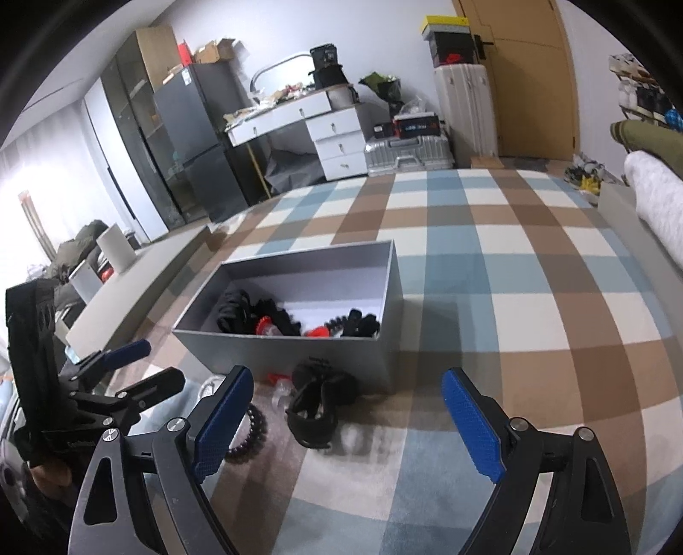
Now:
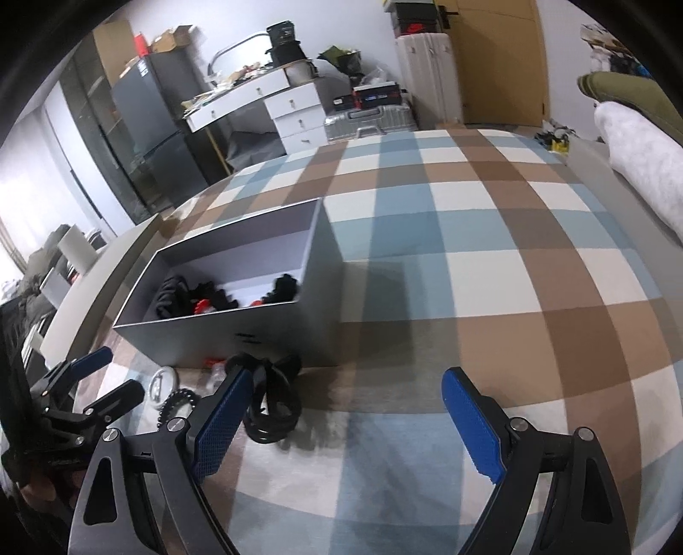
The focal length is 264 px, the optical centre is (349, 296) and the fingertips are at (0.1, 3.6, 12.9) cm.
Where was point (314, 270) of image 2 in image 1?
[390, 306]
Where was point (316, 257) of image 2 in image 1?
[390, 297]
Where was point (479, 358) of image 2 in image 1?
[516, 388]
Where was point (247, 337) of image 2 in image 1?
[320, 362]
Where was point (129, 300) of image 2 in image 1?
[190, 308]
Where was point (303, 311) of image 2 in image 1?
[379, 346]
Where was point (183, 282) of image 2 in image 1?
[246, 298]
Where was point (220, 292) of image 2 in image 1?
[283, 312]
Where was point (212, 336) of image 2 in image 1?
[283, 356]
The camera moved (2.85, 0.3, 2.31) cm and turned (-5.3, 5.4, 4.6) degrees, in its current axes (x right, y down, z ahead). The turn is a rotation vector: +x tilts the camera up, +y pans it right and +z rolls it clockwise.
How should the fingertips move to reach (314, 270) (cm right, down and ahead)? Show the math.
Same point in image 1: (390, 306)
Lens distortion: small
With the camera's turn undone = (390, 306) rotated by (5.3, -5.4, -4.6) degrees = (365, 279)
Parallax in x = 365 − 314 = 51 px
Pixels from centre = 365 − 349 = 16 px
Depth = (focal length × move right − pixels from centre × move ahead) / parallax = (264 × 2.85 − 16 × 2.31) / 51 = (752.4 − 36.96) / 51 = 715.44 / 51 = 14.0 cm
Right of the camera = (x − centre x) × depth / focal length = (314 − 349) × 14.0 / 264 = -1.9 cm
Down from the camera = (y − centre y) × depth / focal length = (270 − 296) × 14.0 / 264 = -1.4 cm
Offset = (right, down, depth) − fingertips = (-1.9, -1.4, 14.0) − (0.1, 3.6, 12.9) = (-2.0, -5.0, 1.1) cm
Between the fingers? no
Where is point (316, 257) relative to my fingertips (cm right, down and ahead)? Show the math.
Same point in image 1: (390, 297)
Lens distortion: small
With the camera's turn undone = (390, 297) rotated by (5.3, -5.4, -4.6) degrees = (364, 270)
Parallax in x = 364 − 316 = 48 px
Pixels from centre = 364 − 349 = 15 px
Depth = (focal length × move right − pixels from centre × move ahead) / parallax = (264 × 2.85 − 15 × 2.31) / 48 = (752.4 − 34.65) / 48 = 717.75 / 48 = 15.0 cm
Right of the camera = (x − centre x) × depth / focal length = (316 − 349) × 15.0 / 264 = -1.9 cm
Down from the camera = (y − centre y) × depth / focal length = (257 − 296) × 15.0 / 264 = -2.2 cm
Offset = (right, down, depth) − fingertips = (-1.9, -2.2, 15.0) − (0.1, 3.6, 12.9) = (-2.0, -5.8, 2.1) cm
Between the fingers? no
